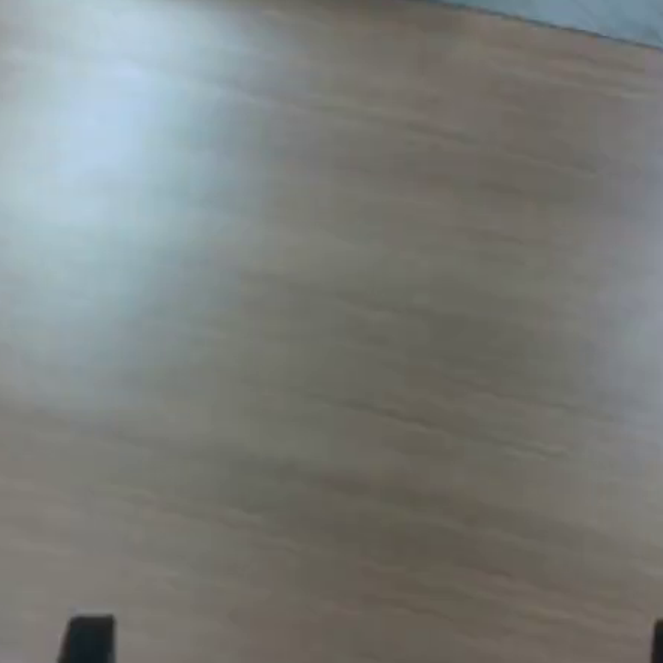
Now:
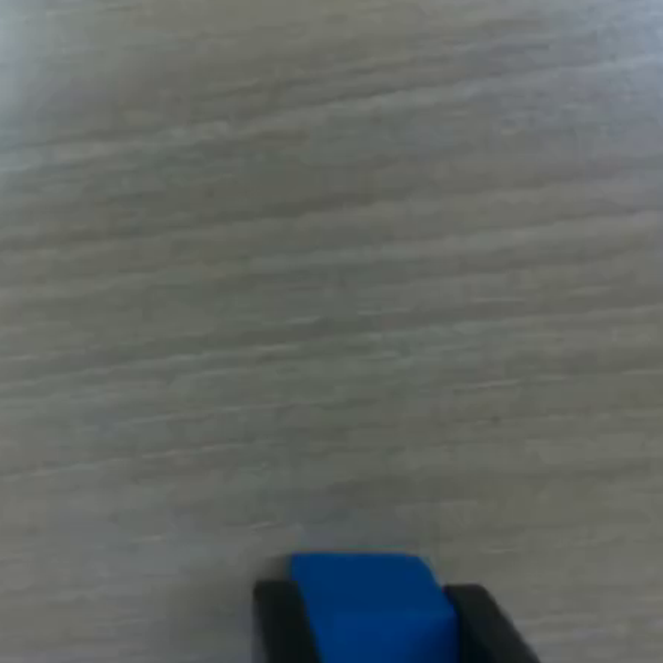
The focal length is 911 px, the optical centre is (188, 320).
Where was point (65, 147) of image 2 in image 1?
[388, 506]
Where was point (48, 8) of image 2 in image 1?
[403, 451]
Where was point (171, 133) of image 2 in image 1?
[433, 517]
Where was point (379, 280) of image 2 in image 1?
[497, 609]
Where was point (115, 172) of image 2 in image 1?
[405, 524]
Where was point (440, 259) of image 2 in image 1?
[524, 610]
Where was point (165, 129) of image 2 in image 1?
[431, 514]
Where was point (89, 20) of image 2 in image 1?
[417, 461]
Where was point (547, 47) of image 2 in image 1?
[591, 543]
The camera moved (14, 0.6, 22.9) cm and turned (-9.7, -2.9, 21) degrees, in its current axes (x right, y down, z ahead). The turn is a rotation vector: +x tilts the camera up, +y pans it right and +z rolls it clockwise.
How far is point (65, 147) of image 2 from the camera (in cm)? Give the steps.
In image 1: (388, 506)
Lens distortion: small
Corrected for the turn = (388, 506) rotated by (9.7, 2.9, -21) degrees = (459, 262)
Disparity in x = 459 − 65 = 394 px
Pixels from centre = 459 − 188 = 271 px
Depth = (focal length × move right − pixels from centre × move ahead) / disparity = (911 × 14 − 271 × 22.9) / 394 = (12754 − 6205.9) / 394 = 6548.1 / 394 = 16.6 cm
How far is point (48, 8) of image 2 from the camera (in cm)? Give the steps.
In image 1: (403, 451)
Lens distortion: small
Corrected for the turn = (403, 451) rotated by (9.7, 2.9, -21) degrees = (456, 205)
Disparity in x = 456 − 48 = 408 px
Pixels from centre = 456 − 188 = 268 px
Depth = (focal length × move right − pixels from centre × move ahead) / disparity = (911 × 14 − 268 × 22.9) / 408 = (12754 − 6137.2) / 408 = 6616.8 / 408 = 16.2 cm
